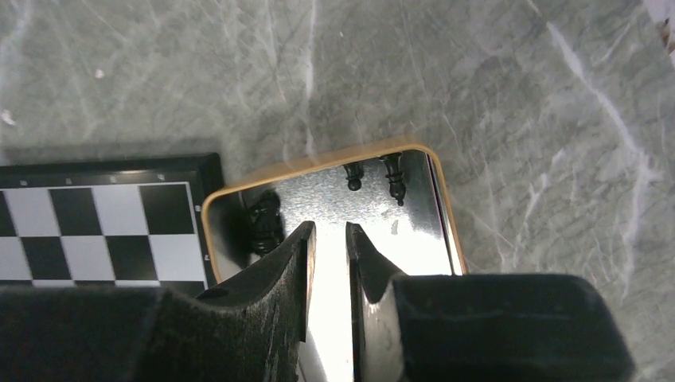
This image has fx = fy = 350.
**Hey, which is nearer the camera, pixel (13, 146) or pixel (323, 109)?**
pixel (323, 109)

**0.1 m — is pixel (564, 201) closer than that to the camera?**
no

**What distance separates pixel (383, 172) from the camera?**
approx. 0.200 m

**How far is pixel (197, 235) from where the picture was taken?**
approx. 0.209 m

**What distance is there between pixel (197, 235) and pixel (200, 247)?**
approx. 0.007 m

**Please report the distance between the lens and pixel (200, 247).**
approx. 0.210 m

